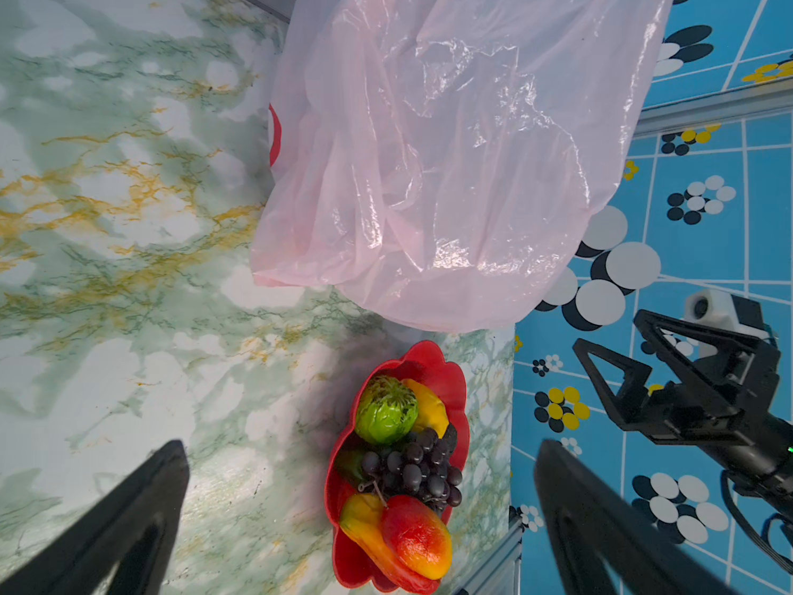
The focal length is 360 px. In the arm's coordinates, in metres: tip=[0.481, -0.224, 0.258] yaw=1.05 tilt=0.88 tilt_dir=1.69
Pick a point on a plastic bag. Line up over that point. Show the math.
Plastic bag: pixel (462, 80)
Spot straight below the gripper: (130, 331)
Gap right in the image ~ 0.115 m
Gap up in the image ~ 0.142 m
Image right, in the arm's axes = (cos(yaw), sin(yaw)) = (cos(1.05), sin(1.05)) = (0.498, 0.867)
Image up, in the arm's axes = (-sin(yaw), cos(yaw)) = (-0.867, 0.498)
Move = gap right * image right + gap up * image up = 0.115 * (0.498, 0.867) + 0.142 * (-0.867, 0.498) = (-0.066, 0.170) m
Goal = tip + move = (0.481, -0.224) + (-0.066, 0.170) = (0.415, -0.054) m
Distance to move = sqrt((-0.066)**2 + 0.170**2) = 0.182 m
Already lined up (within 0.02 m)? 0.182 >= 0.02, so no
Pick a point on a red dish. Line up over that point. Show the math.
Red dish: pixel (424, 365)
Spot straight below the gripper: (130, 331)
Gap right in the image ~ 0.322 m
Gap up in the image ~ -0.081 m
Image right, in the arm's axes = (cos(yaw), sin(yaw)) = (cos(1.05), sin(1.05)) = (0.498, 0.867)
Image up, in the arm's axes = (-sin(yaw), cos(yaw)) = (-0.867, 0.498)
Move = gap right * image right + gap up * image up = 0.322 * (0.498, 0.867) + (-0.081) * (-0.867, 0.498) = (0.231, 0.239) m
Goal = tip + move = (0.481, -0.224) + (0.231, 0.239) = (0.712, 0.015) m
Distance to move = sqrt(0.231**2 + 0.239**2) = 0.332 m
Already lined up (within 0.02 m)? 0.332 >= 0.02, so no
